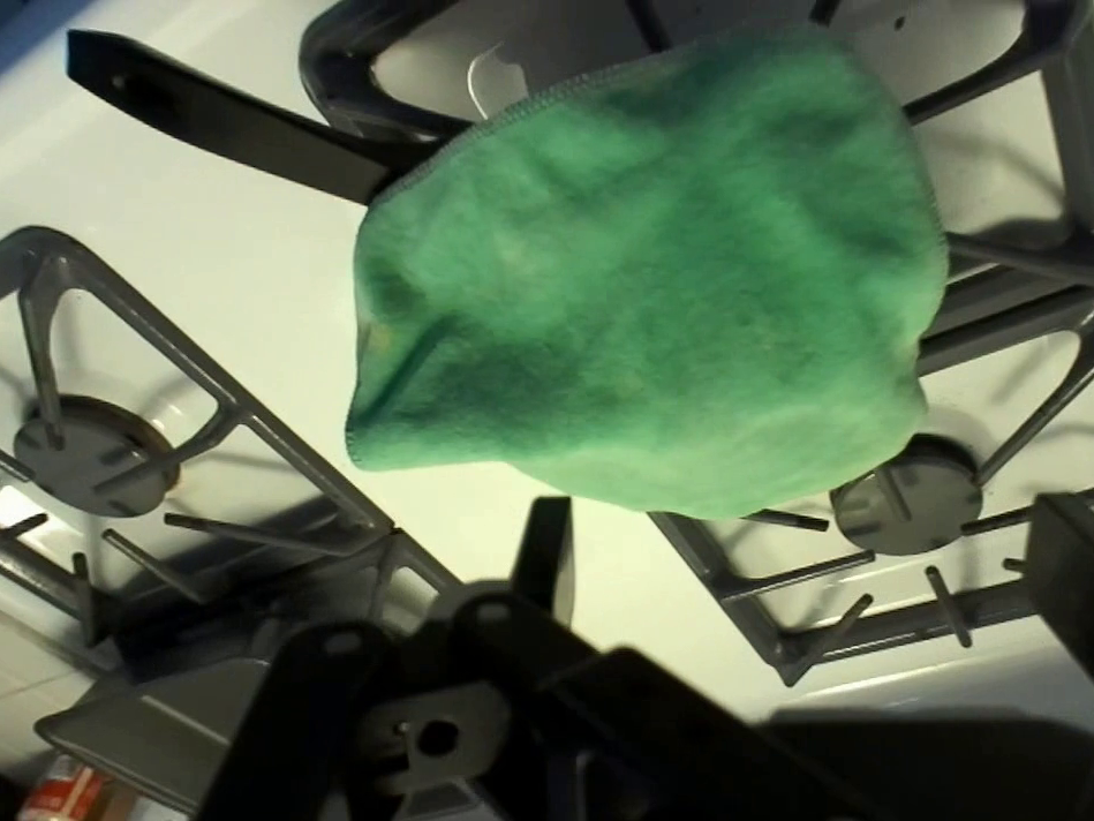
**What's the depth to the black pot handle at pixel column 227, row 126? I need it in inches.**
10.0

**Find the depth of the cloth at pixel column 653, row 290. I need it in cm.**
23.7

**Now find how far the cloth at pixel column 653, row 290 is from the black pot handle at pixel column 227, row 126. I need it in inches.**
5.5

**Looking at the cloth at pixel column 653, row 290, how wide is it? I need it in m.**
0.175

